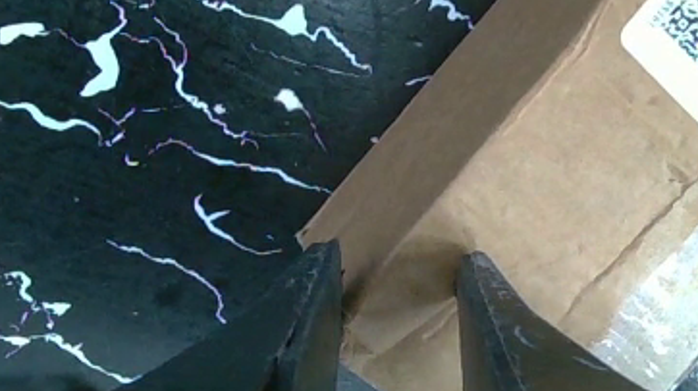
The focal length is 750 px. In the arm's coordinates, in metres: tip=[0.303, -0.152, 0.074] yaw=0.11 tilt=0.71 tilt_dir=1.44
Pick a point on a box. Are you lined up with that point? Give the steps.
Box: at (604, 130)
Spot straight below the gripper: (403, 270)
Offset right in the picture ≈ 0.038 m
Offset up in the picture ≈ 0.029 m
Picture right, in the arm's axes = (cos(yaw), sin(yaw)) = (cos(0.11), sin(0.11)) = (0.994, 0.110)
Picture up, in the arm's axes = (-sin(yaw), cos(yaw)) = (-0.110, 0.994)
Move = offset right · picture right + offset up · picture up = 0.038 · (0.994, 0.110) + 0.029 · (-0.110, 0.994) = (0.035, 0.033) m
Target = tip + move = (0.303, -0.152) + (0.035, 0.033) = (0.338, -0.119) m
Length of the move = √(0.035² + 0.033²) = 0.048 m
Lined up (within 0.02 m)? 0.048 ≥ 0.02, so no
